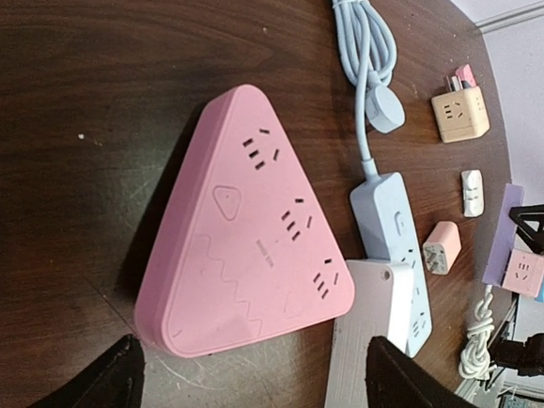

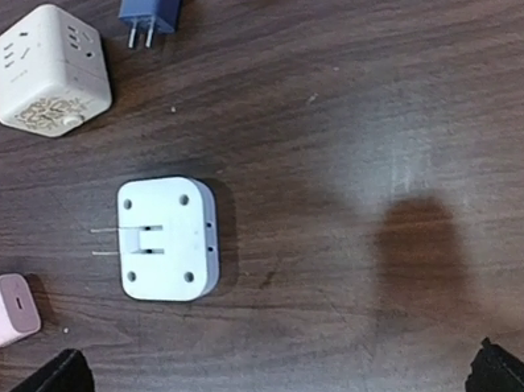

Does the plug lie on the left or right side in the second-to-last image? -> right
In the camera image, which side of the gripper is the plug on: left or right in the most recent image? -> left
